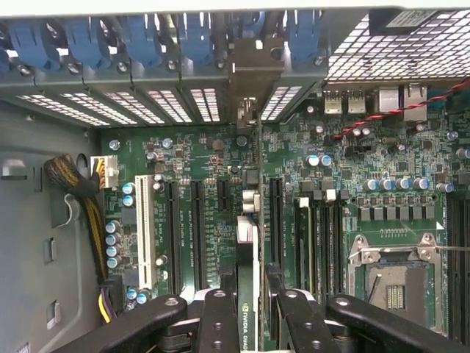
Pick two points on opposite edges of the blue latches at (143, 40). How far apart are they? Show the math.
Physical size ≈ 1.2 cm
Endpoints: (126, 46), (156, 37)
Size in pixels = √((156 − 126)² + (46 − 37)²) = 31 px
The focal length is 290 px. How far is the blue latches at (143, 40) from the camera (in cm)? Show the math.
Distance from the camera = focal length × physical size / size in pixels = 290 × 1.2 / 31 = 11.2 cm
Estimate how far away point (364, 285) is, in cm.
23.1
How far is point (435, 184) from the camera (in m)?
0.232
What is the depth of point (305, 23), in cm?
10.4
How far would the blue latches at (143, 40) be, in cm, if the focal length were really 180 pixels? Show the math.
Distance from the camera = focal length × physical size / size in pixels = 180 × 1.2 / 31 = 7.0 cm
